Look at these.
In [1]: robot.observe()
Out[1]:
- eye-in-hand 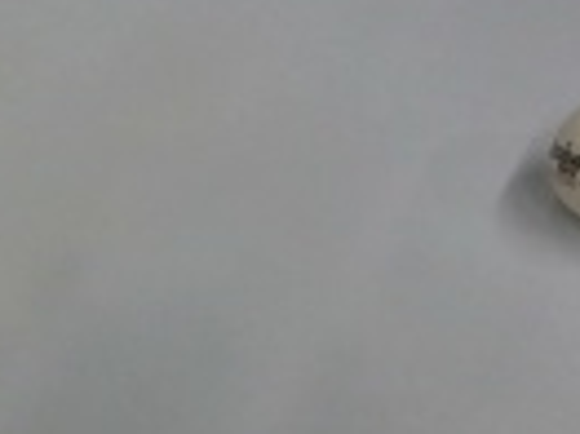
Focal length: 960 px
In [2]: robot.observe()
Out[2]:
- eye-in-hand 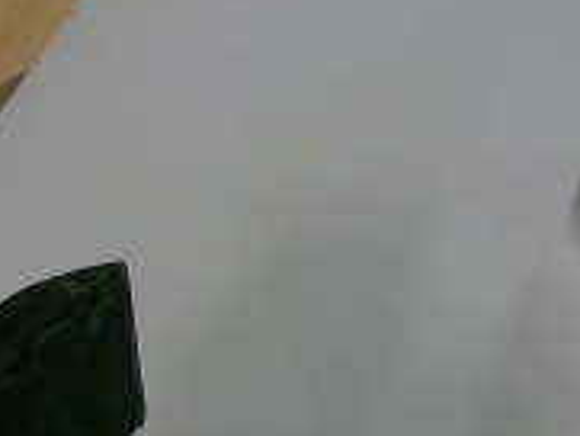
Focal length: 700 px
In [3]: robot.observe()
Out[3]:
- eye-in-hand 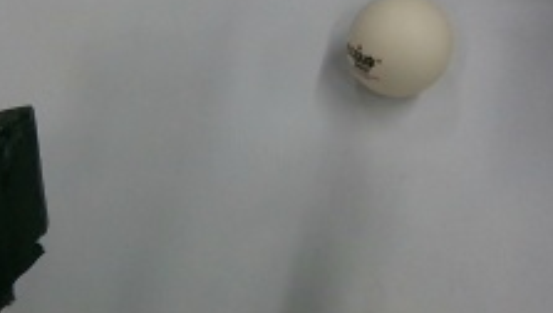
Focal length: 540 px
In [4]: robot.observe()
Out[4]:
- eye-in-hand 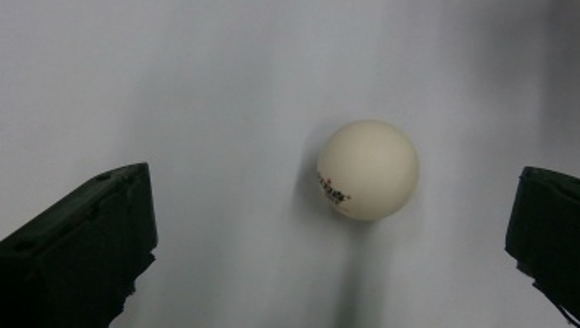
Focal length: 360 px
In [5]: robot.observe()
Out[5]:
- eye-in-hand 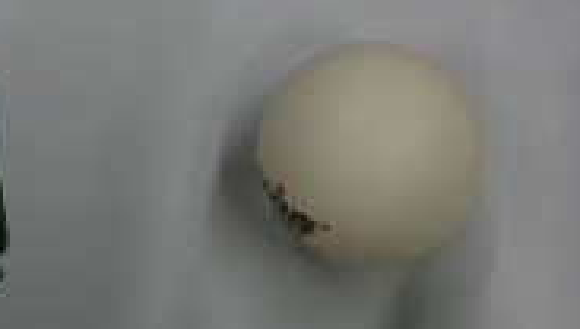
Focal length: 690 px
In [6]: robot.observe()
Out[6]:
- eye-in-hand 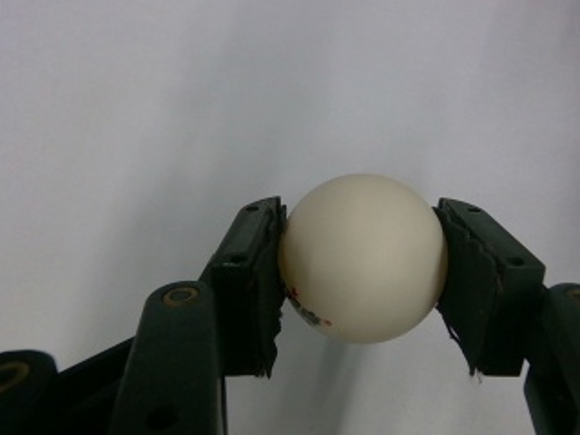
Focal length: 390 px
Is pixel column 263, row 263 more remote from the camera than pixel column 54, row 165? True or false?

false

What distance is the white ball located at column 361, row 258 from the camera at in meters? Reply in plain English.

The white ball located at column 361, row 258 lies at roughly 0.069m from the camera.

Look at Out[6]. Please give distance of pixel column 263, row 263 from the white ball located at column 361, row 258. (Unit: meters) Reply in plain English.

The white ball located at column 361, row 258 lies at a distance from pixel column 263, row 263 of about 0.018m.

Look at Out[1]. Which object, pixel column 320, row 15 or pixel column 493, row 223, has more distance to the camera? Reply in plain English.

Of pixel column 320, row 15 and pixel column 493, row 223, the more distant from the viewpoint is pixel column 320, row 15.

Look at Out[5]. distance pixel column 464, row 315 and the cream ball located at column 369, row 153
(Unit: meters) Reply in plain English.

A straight line from pixel column 464, row 315 to the cream ball located at column 369, row 153 would be 0.051m long.

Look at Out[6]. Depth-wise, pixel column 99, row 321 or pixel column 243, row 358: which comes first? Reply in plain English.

Comparing how far pixel column 99, row 321 and pixel column 243, row 358 are from the camera, the nearer is pixel column 243, row 358.

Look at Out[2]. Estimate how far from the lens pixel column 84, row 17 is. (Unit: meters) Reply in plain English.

Pixel column 84, row 17 lies at roughly 0.389m from the camera.

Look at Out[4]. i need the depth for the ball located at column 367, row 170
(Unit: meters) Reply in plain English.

The photo places the ball located at column 367, row 170 at a depth of 0.126m.

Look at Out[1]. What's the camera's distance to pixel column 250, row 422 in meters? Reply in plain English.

From the look of it, pixel column 250, row 422 is 0.277m from the camera.

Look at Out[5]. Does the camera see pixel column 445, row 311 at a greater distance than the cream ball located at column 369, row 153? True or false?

true

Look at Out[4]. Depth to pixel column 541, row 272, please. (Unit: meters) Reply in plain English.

Pixel column 541, row 272 is at a depth of 0.070m.

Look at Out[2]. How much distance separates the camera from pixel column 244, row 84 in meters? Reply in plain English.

From the lens, pixel column 244, row 84 is about 0.335m away.

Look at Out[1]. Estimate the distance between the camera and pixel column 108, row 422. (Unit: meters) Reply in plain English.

Looking through the camera, pixel column 108, row 422 is about 0.275m away.

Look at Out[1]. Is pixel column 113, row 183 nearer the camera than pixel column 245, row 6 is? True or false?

true

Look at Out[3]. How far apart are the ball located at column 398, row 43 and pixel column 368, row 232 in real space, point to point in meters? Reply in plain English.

A string stretched from the ball located at column 398, row 43 to pixel column 368, row 232 would measure 0.070m.

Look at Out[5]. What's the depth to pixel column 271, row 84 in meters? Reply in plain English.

From the look of it, pixel column 271, row 84 is 0.147m from the camera.

